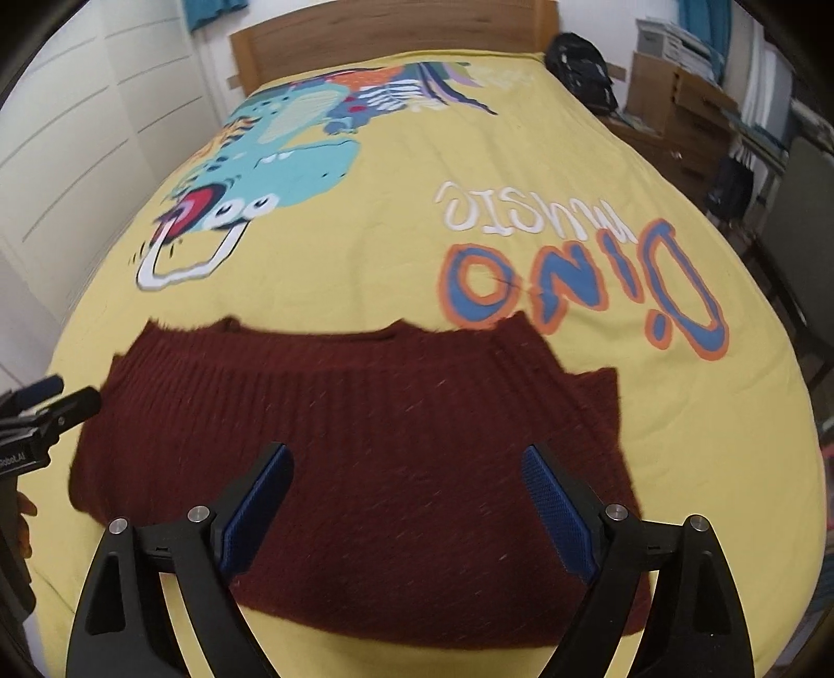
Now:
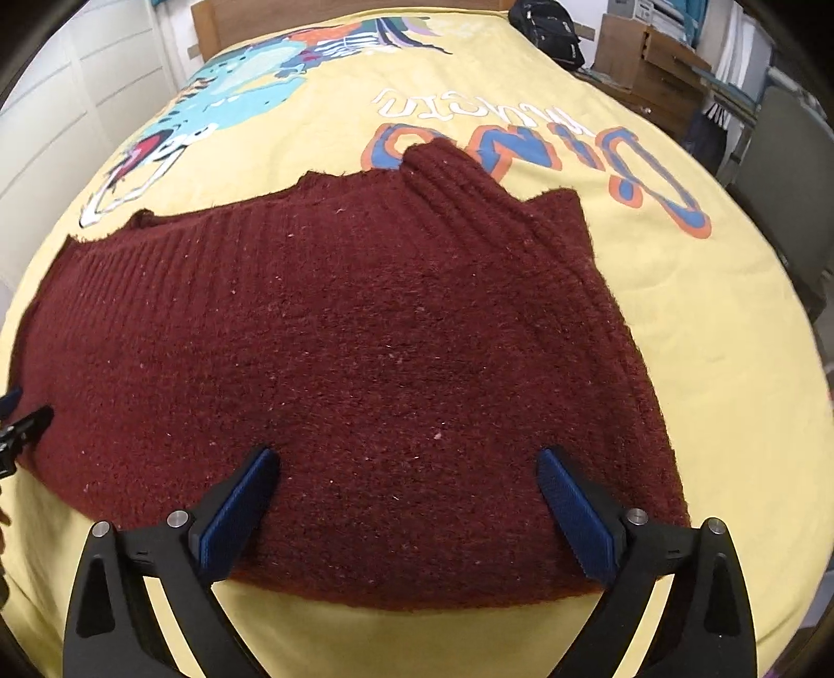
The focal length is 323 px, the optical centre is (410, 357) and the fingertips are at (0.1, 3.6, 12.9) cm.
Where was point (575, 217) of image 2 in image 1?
[612, 398]
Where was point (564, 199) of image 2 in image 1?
[607, 381]
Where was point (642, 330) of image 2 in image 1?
[644, 472]
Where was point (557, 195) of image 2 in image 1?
[603, 377]
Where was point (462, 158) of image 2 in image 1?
[537, 340]
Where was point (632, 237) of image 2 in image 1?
[654, 380]
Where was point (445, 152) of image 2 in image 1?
[524, 332]
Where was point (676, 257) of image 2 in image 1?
[688, 393]
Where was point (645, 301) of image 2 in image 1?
[652, 445]
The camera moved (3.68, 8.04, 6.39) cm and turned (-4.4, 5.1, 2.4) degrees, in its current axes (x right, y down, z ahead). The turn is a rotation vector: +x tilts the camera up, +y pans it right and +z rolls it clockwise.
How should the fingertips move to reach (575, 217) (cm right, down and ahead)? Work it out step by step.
In image 1: (612, 398)
Lens distortion: too large to triangulate
Depth by eye ~ 14.1 cm
Right of the camera ~ 8.6 cm
Down from the camera ~ -7.3 cm
From the fingertips = (right, down, depth) - fingertips = (8.6, -7.3, 14.1) - (0.1, 3.6, 12.9) = (8.5, -10.9, 1.2) cm
Between the fingers? no
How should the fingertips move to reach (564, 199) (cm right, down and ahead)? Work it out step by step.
In image 1: (607, 381)
Lens distortion: too large to triangulate
Depth by eye ~ 14.5 cm
Right of the camera ~ 8.3 cm
Down from the camera ~ -8.5 cm
From the fingertips = (right, down, depth) - fingertips = (8.3, -8.5, 14.5) - (0.1, 3.6, 12.9) = (8.2, -12.1, 1.6) cm
Between the fingers? no
